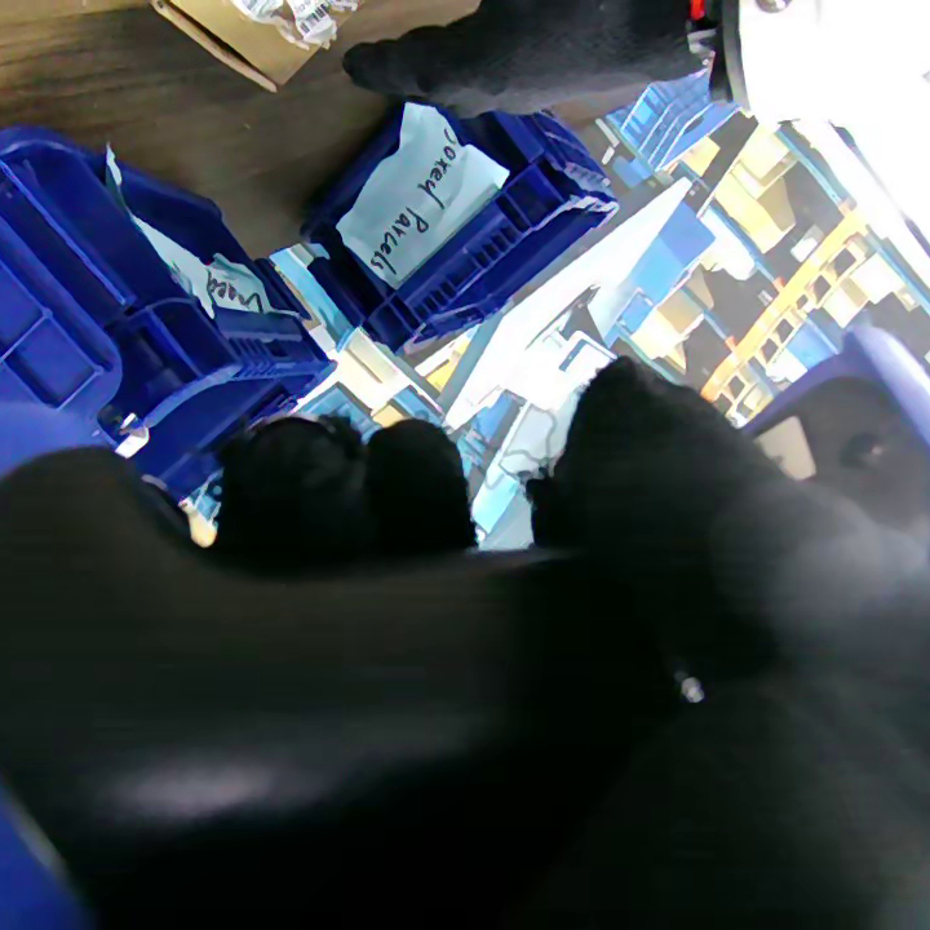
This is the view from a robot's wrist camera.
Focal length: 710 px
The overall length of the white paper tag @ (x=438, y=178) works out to 12.1 cm.
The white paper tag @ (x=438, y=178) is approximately 7.9 cm in width.
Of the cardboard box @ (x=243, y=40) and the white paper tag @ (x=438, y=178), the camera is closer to the cardboard box.
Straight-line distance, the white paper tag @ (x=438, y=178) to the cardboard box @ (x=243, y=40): 26.6 cm.
